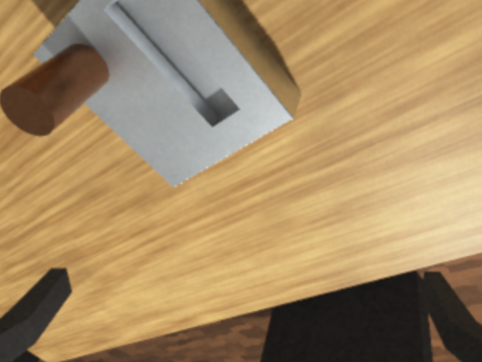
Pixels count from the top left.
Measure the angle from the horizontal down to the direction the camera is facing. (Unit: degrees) 47°
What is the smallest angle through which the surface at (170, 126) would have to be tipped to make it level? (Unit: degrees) 0°
